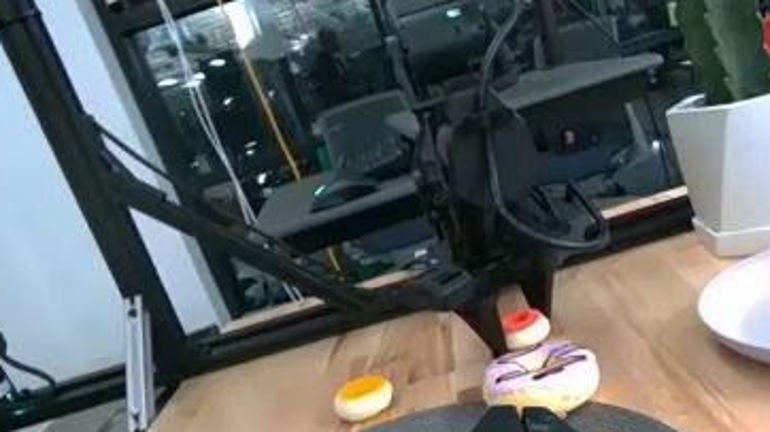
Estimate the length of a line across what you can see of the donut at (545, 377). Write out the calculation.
Actual size ≈ 7.9 cm
Opposite edges: (483, 378), (598, 378)
Size in pixels = 598 - 483 = 115 px
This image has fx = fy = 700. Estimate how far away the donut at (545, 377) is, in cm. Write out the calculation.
Depth = focal length · actual size / size in pixels = 700 · 7.9 / 115 = 48.1 cm
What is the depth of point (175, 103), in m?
3.479
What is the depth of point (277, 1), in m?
3.384
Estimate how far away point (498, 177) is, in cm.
46.5
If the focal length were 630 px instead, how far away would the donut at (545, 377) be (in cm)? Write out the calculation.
Depth = focal length · actual size / size in pixels = 630 · 7.9 / 115 = 43.3 cm
